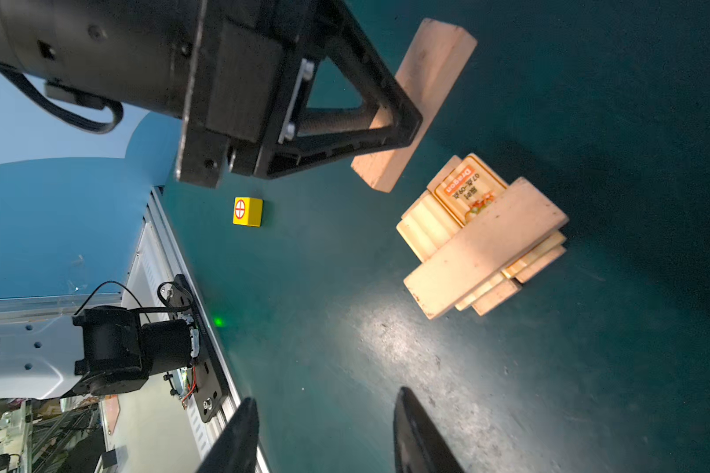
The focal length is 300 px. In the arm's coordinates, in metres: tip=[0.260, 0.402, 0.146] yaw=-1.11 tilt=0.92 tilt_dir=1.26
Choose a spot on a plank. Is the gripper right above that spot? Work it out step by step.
Plank: at (519, 220)
Where the gripper would land: (449, 344)
Gap right in the picture ≈ 0.049 m
Gap up in the picture ≈ 0.062 m
Picture right, in the arm's axes = (cos(yaw), sin(yaw)) = (cos(-1.11), sin(-1.11)) = (0.445, -0.896)
Picture up, in the arm's axes = (-sin(yaw), cos(yaw)) = (0.896, 0.445)
Move = gap right × picture right + gap up × picture up = 0.049 × (0.445, -0.896) + 0.062 × (0.896, 0.445) = (0.077, -0.016) m
Target = tip + move = (0.260, 0.402) + (0.077, -0.016) = (0.337, 0.386) m
Length of the move = √(0.077² + (-0.016)²) = 0.079 m
Lined up (within 0.02 m)? 0.079 ≥ 0.02, so no
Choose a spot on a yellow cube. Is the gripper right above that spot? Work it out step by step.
Yellow cube: at (247, 205)
Where the gripper would land: (449, 344)
Gap right in the picture ≈ -0.201 m
Gap up in the picture ≈ 0.115 m
Picture right, in the arm's axes = (cos(yaw), sin(yaw)) = (cos(-1.11), sin(-1.11)) = (0.445, -0.896)
Picture up, in the arm's axes = (-sin(yaw), cos(yaw)) = (0.896, 0.445)
Move = gap right × picture right + gap up × picture up = -0.201 × (0.445, -0.896) + 0.115 × (0.896, 0.445) = (0.014, 0.231) m
Target = tip + move = (0.260, 0.402) + (0.014, 0.231) = (0.274, 0.633) m
Length of the move = √(0.014² + 0.231²) = 0.231 m
Lined up (within 0.02 m)? 0.231 ≥ 0.02, so no
